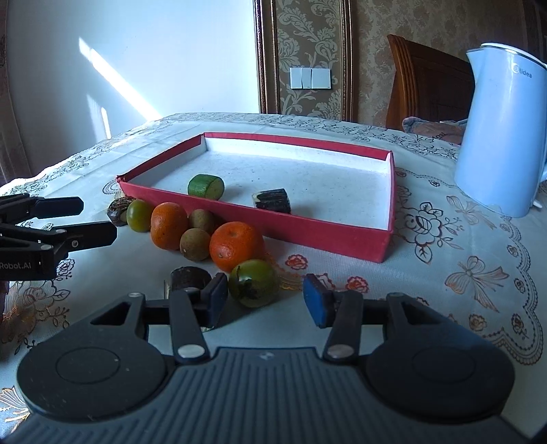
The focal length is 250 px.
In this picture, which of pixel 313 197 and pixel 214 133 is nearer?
pixel 313 197

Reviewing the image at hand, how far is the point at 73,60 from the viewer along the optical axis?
28.07 inches

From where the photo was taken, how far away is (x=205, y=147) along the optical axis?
437mm

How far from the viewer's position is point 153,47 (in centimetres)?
79.3

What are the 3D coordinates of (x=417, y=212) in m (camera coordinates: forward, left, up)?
(0.253, -0.172, 0.004)

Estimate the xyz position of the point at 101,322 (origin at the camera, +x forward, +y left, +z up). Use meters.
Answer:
(0.063, 0.052, -0.034)

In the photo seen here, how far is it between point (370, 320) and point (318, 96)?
1.05 metres

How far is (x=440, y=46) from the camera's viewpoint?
937 millimetres

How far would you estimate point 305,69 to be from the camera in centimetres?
89.3

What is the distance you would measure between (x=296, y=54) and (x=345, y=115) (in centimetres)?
34.6

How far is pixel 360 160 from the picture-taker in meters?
0.33

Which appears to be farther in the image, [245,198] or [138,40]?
[138,40]

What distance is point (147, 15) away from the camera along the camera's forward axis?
2.325 feet

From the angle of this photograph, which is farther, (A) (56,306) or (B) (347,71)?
(B) (347,71)

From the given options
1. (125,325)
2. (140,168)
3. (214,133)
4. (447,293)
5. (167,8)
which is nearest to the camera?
(125,325)

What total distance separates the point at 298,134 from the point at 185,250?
0.37 m

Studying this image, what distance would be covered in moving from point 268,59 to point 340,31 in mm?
348

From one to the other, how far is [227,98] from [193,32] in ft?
1.07

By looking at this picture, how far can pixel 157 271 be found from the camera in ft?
0.66

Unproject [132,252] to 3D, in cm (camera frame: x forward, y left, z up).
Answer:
(22.3, 13.0, -3.5)

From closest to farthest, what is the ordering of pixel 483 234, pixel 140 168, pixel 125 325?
pixel 125 325 → pixel 483 234 → pixel 140 168

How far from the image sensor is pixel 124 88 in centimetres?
85.5

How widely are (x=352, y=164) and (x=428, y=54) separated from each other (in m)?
1.18
